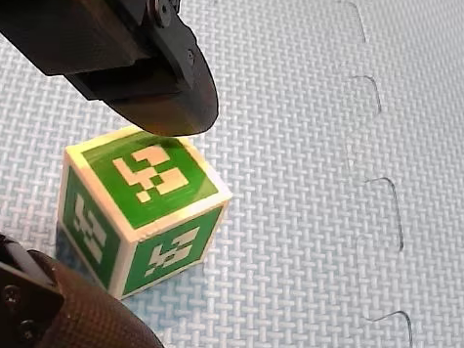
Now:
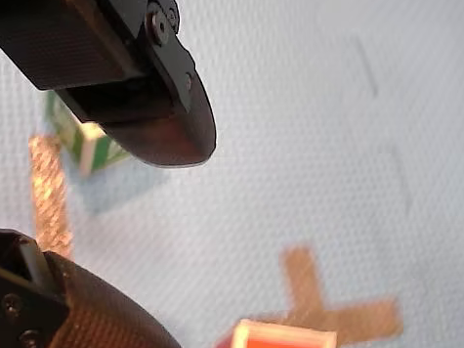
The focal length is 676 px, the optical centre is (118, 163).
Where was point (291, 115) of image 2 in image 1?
[288, 254]
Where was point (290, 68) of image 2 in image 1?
[301, 200]
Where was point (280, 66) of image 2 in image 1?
[289, 195]
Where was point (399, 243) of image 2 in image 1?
out of view
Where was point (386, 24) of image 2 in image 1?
[433, 171]
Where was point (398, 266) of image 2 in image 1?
out of view
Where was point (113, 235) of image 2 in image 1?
hidden
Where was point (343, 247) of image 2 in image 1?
out of view
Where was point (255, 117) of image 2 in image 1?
[239, 247]
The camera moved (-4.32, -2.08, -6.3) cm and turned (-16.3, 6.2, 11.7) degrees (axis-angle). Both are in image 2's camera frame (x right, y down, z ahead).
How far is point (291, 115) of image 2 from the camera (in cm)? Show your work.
In image 1: (288, 254)
Lens distortion: too large to triangulate
Depth: about 28.1 cm
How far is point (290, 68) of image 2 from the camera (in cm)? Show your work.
In image 1: (301, 200)
Lens distortion: too large to triangulate
Depth: about 29.2 cm
